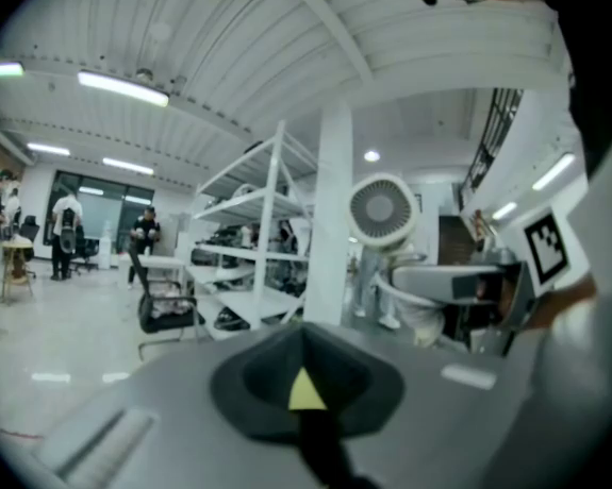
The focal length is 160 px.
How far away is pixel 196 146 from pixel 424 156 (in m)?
7.20

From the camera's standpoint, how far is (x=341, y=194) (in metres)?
1.23

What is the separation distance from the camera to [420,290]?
13.3 centimetres

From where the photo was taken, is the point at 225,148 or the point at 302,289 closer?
the point at 302,289

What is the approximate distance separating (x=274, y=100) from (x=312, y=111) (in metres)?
0.50

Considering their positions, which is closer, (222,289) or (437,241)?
(222,289)

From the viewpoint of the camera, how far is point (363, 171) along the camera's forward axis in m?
6.41

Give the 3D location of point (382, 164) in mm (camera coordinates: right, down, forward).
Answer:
(3137, -3267, 5816)

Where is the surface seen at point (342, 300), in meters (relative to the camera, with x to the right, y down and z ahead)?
(0.303, 0.467, 1.285)

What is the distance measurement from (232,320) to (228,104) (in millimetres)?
2617

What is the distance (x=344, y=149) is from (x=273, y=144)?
0.63m

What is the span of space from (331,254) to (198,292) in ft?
8.18

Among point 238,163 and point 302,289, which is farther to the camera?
point 302,289

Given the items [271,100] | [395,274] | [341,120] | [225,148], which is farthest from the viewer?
[225,148]

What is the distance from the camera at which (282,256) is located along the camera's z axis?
1.08m

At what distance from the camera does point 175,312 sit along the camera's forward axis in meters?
1.00

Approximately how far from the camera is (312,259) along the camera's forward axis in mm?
1241

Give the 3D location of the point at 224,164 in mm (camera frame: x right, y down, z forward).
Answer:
(-1815, -1803, 3107)

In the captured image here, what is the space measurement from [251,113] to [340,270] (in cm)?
230.6

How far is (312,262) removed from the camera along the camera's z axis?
123.9cm

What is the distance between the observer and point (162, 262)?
164.5 cm

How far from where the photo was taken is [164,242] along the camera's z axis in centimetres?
370.2

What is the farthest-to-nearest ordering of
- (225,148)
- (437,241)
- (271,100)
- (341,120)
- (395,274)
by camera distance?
(225,148) → (437,241) → (271,100) → (341,120) → (395,274)
